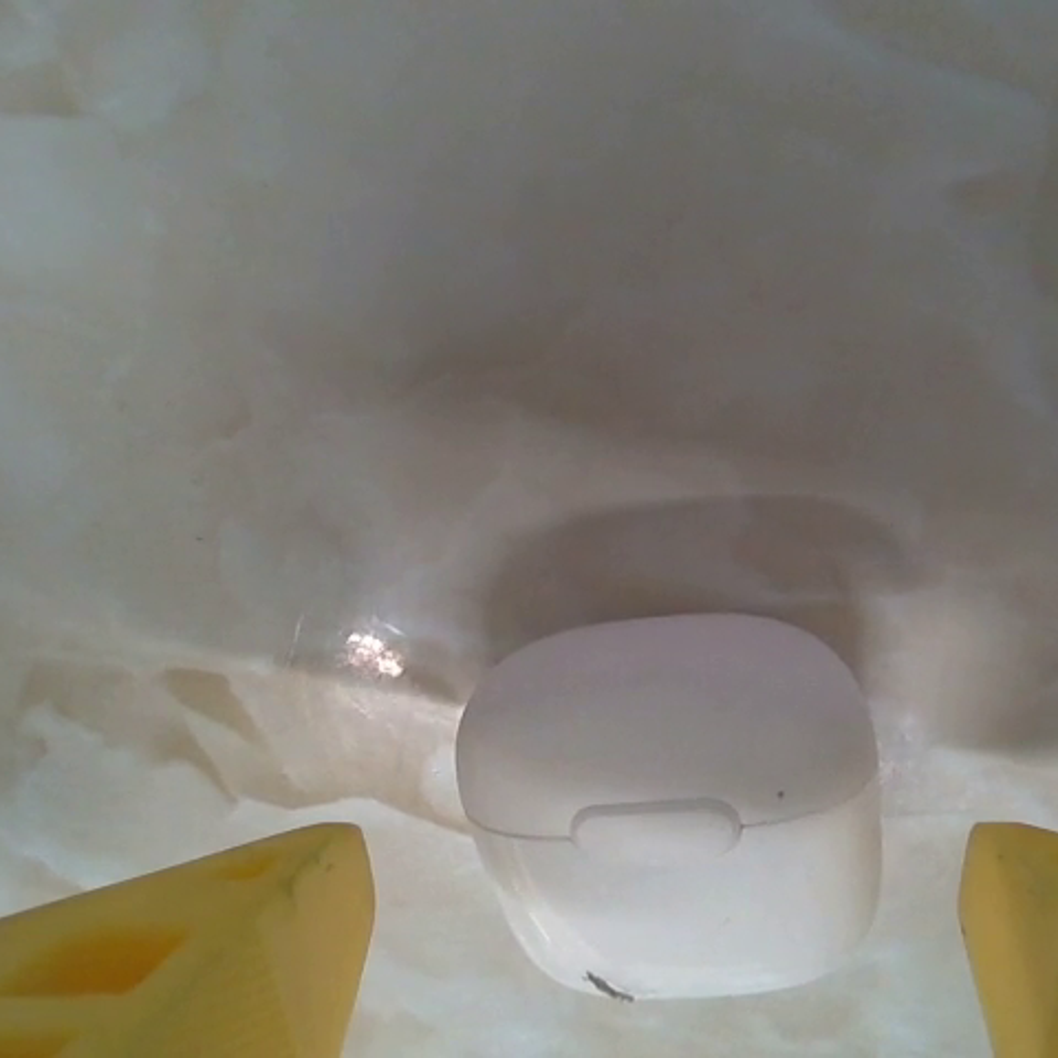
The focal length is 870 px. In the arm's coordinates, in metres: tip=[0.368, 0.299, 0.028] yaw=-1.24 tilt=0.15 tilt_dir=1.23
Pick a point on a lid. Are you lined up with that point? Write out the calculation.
Lid: pixel (732, 710)
Where the gripper would land: (667, 865)
Offset right in the picture ≈ 0.007 m
Offset up in the picture ≈ 0.020 m
Picture right, in the arm's axes = (cos(yaw), sin(yaw)) = (cos(-1.24), sin(-1.24)) = (0.325, -0.946)
Picture up, in the arm's axes = (-sin(yaw), cos(yaw)) = (0.946, 0.325)
Move = offset right * picture right + offset up * picture up = 0.007 * (0.325, -0.946) + 0.020 * (0.946, 0.325) = (0.021, 0.000) m
Goal = tip + move = (0.368, 0.299) + (0.021, 0.000) = (0.389, 0.299) m
Distance to move = sqrt(0.021^2 + 0.000^2) = 0.021 m
Lined up (within 0.02 m)? 0.021 >= 0.02, so no
